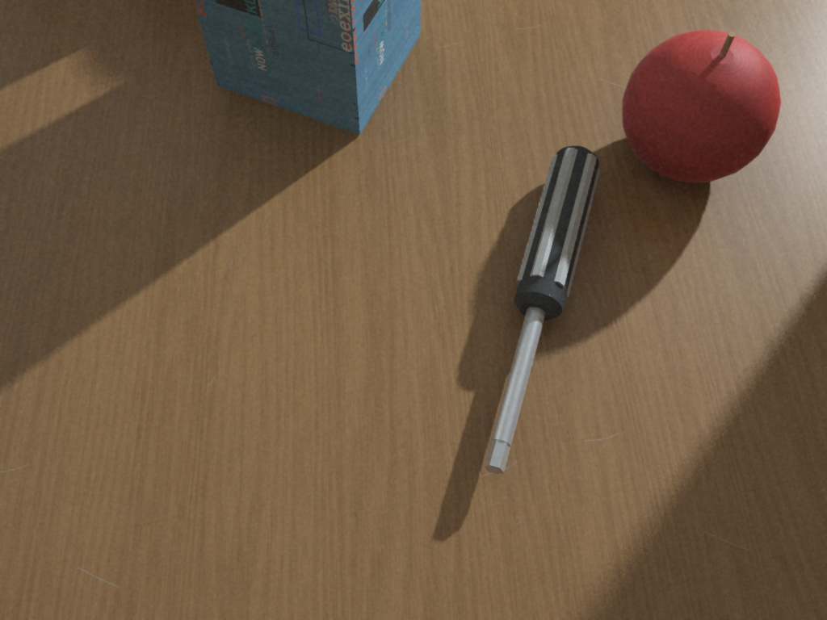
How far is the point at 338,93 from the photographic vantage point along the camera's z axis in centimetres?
34.2

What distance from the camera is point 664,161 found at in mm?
324

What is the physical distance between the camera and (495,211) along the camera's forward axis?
342mm

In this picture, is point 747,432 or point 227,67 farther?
point 227,67

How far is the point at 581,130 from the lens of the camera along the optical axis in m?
0.36

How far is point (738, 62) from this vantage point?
12.12 inches

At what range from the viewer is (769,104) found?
31.0cm

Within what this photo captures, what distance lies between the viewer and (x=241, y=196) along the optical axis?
0.34 meters

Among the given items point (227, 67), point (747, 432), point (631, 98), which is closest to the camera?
point (747, 432)

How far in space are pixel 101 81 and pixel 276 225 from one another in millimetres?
118

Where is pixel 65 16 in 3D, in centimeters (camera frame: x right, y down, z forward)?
(-16.9, -14.2, 39.5)

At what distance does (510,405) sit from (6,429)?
181 millimetres

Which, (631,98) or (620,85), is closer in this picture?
(631,98)

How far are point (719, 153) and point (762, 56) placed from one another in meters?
0.04

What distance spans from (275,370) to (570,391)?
0.361 feet

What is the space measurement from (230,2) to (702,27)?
0.23 meters

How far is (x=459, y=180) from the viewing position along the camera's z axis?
349 mm

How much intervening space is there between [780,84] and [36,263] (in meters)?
0.34

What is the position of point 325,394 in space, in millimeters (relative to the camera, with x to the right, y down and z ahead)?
(-32, 31, 301)

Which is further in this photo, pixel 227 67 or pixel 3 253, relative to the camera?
pixel 227 67

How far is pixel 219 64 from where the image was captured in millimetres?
360

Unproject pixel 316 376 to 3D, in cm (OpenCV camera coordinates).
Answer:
(-3.6, 2.5, 30.4)

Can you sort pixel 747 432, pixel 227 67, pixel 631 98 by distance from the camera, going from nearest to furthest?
1. pixel 747 432
2. pixel 631 98
3. pixel 227 67
